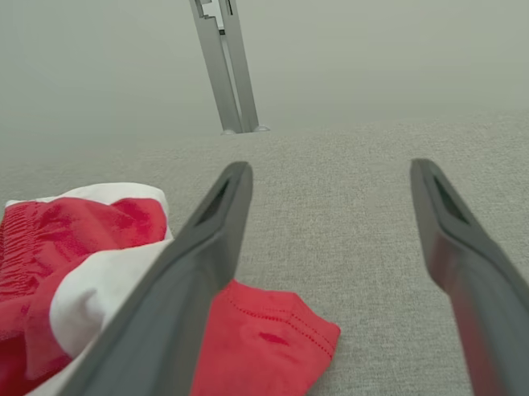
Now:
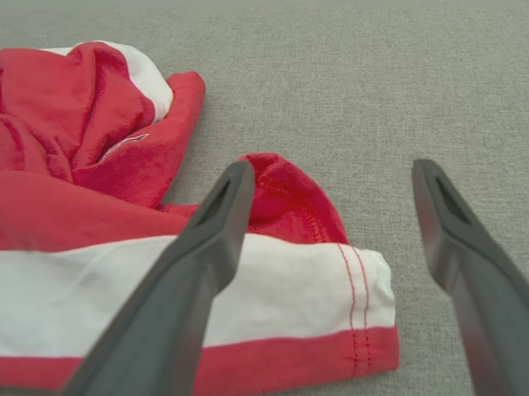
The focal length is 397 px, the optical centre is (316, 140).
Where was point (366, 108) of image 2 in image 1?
[362, 249]
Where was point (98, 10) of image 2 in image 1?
[104, 165]
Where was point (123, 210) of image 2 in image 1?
hidden
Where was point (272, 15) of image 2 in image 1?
[266, 159]
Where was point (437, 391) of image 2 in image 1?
out of view
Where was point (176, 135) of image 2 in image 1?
hidden
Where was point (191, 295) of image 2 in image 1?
on the gripper
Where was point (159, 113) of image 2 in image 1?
hidden
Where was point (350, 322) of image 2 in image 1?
out of view
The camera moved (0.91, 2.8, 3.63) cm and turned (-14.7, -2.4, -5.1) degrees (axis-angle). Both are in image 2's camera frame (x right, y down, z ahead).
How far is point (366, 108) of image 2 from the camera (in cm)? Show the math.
Match in image 1: (362, 249)
Lens distortion: small
With the camera's turn undone = (362, 249) rotated by (14.7, 2.4, 5.1) degrees = (372, 149)
Disparity in y = 149 - 108 = 41 px
Pixels from centre = 149 - 140 = 9 px
Depth = (focal length * move down - pixels from centre * move ahead) / disparity = (397 * 2.8 - 9 * 3.63) / 41 = (1111.6 - 32.67) / 41 = 1078.93 / 41 = 26.3 cm
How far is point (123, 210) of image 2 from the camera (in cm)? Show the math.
Match in image 1: hidden, so can't triangulate
Estimated depth ≈ 14.5 cm
